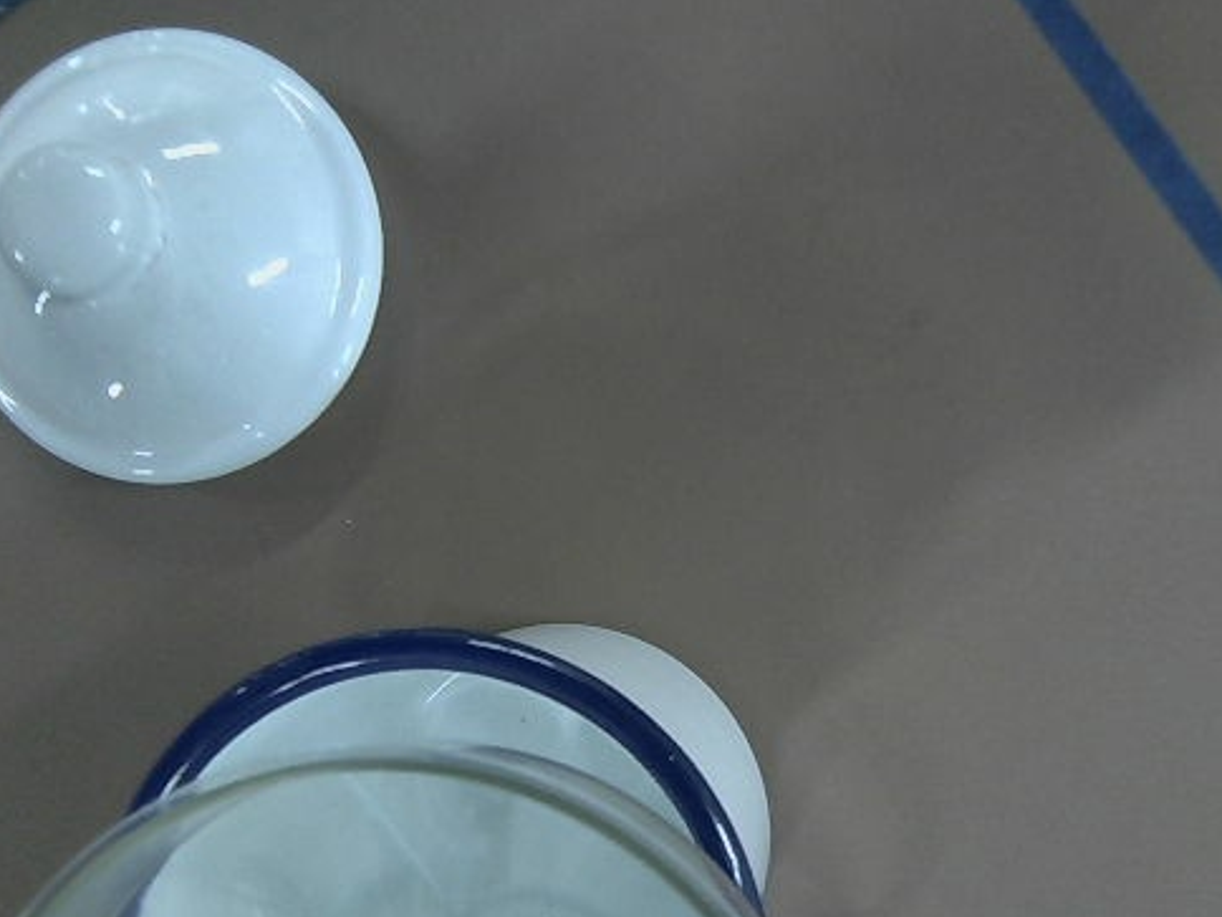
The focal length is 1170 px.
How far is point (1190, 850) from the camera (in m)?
0.269
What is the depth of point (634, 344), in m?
0.280
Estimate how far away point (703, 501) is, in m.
0.279
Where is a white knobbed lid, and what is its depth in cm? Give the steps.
Pixel: (167, 243)
Endpoints: (164, 31), (164, 481)
Size in pixels = 481 - 31 = 450 px
Real size ≈ 10.5 cm
Depth = focal length * real size / size in pixels = 1170 * 10.5 / 450 = 27.3 cm
